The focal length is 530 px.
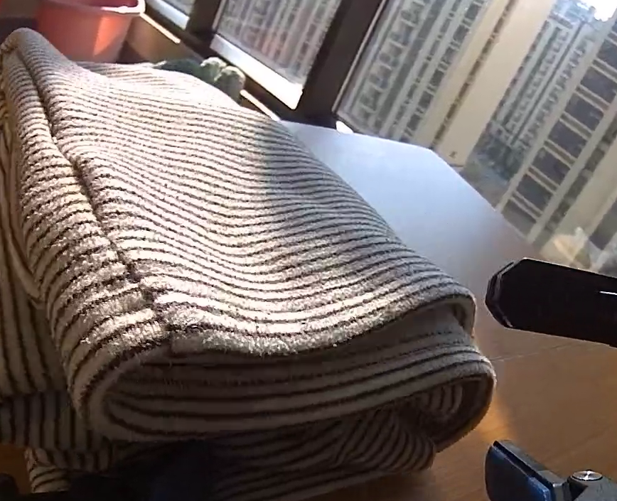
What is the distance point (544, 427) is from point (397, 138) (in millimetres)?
1117

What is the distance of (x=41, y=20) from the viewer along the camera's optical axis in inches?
60.42

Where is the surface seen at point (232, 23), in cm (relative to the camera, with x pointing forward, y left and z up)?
(168.4, 26.7, 78.1)

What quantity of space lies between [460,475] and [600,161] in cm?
96.0

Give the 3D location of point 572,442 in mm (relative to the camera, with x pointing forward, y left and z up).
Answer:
(236, -137, -97)

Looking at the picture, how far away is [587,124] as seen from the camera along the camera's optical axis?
3.131ft

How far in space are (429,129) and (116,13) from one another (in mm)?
1118

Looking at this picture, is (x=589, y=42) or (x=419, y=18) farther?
(x=419, y=18)

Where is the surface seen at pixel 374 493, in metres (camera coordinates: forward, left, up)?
(0.172, -0.023, -0.086)

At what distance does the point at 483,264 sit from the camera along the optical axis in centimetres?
34.6

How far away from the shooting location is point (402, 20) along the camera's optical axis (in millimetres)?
1221

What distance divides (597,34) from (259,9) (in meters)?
1.053

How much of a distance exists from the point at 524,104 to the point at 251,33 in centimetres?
95.0

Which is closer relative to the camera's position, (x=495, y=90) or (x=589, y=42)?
(x=589, y=42)

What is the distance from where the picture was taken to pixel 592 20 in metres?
0.907

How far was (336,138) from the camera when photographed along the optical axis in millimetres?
433

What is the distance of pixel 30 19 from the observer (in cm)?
184.4

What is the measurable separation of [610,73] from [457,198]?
0.748 metres

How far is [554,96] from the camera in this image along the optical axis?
0.994 metres

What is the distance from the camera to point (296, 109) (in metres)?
1.380
